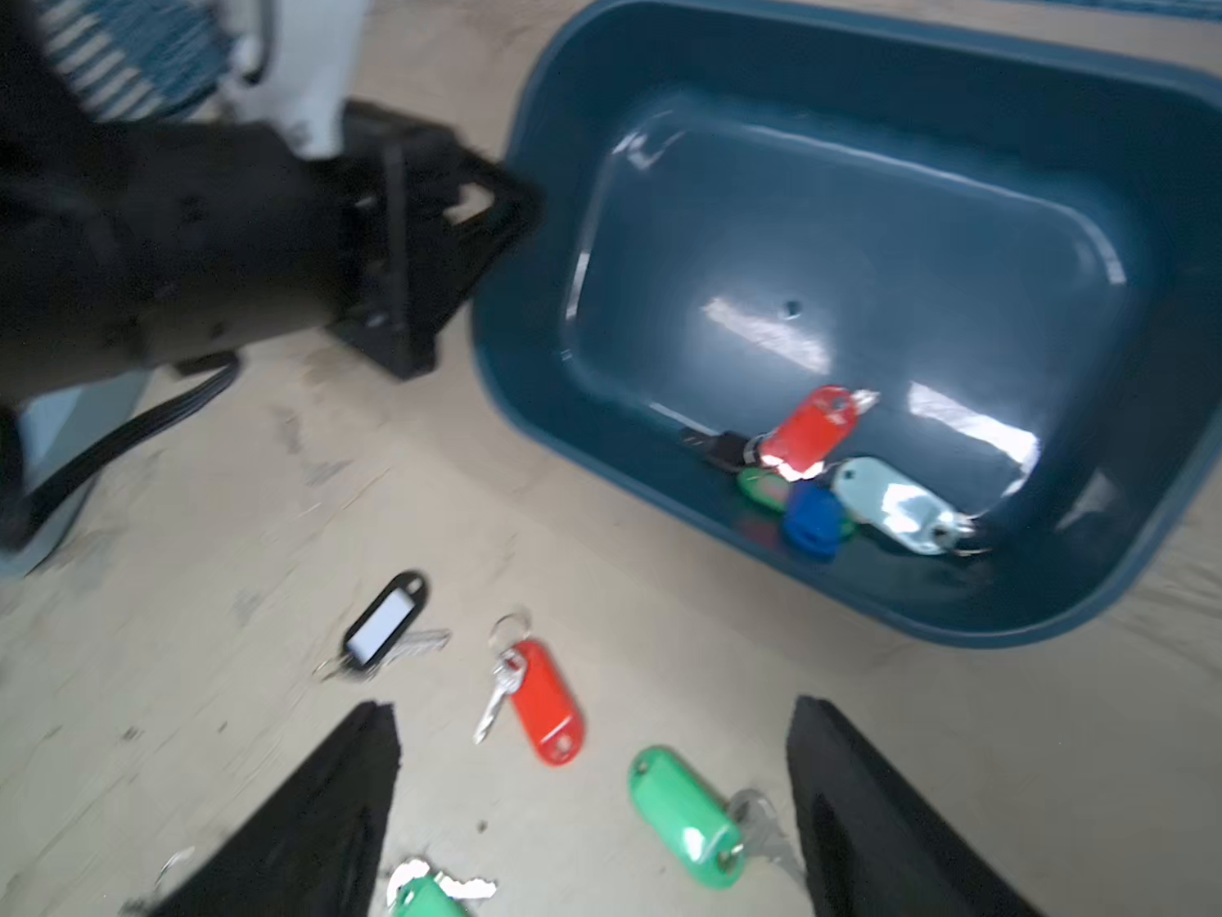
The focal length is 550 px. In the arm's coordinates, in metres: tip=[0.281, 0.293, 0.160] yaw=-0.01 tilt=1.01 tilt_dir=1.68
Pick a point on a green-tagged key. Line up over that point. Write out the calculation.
Green-tagged key: pixel (683, 815)
Spot straight below the gripper: (657, 756)
Error right in the image ~ 0.009 m
Error up in the image ~ -0.019 m
Image right, in the arm's axes = (cos(yaw), sin(yaw)) = (cos(-0.01), sin(-0.01)) = (1.000, -0.010)
Image up, in the arm's axes = (-sin(yaw), cos(yaw)) = (0.010, 1.000)
Move = error right * image right + error up * image up = 0.009 * (1.000, -0.010) + (-0.019) * (0.010, 1.000) = (0.009, -0.019) m
New position = tip + move = (0.281, 0.293) + (0.009, -0.019) = (0.290, 0.274) m
Length of the move = sqrt(0.009**2 + (-0.019)**2) = 0.021 m
Lined up before the move (within 0.02 m)? 0.021 >= 0.02, so no
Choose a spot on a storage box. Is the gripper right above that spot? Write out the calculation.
Storage box: pixel (920, 79)
Spot straight below the gripper: (657, 756)
Error right in the image ~ 0.106 m
Error up in the image ~ 0.178 m
Image right, in the arm's axes = (cos(yaw), sin(yaw)) = (cos(-0.01), sin(-0.01)) = (1.000, -0.010)
Image up, in the arm's axes = (-sin(yaw), cos(yaw)) = (0.010, 1.000)
Move = error right * image right + error up * image up = 0.106 * (1.000, -0.010) + 0.178 * (0.010, 1.000) = (0.108, 0.177) m
New position = tip + move = (0.281, 0.293) + (0.108, 0.177) = (0.389, 0.470) m
Length of the move = sqrt(0.108**2 + 0.177**2) = 0.207 m
Lined up (within 0.02 m)? 0.207 >= 0.02, so no
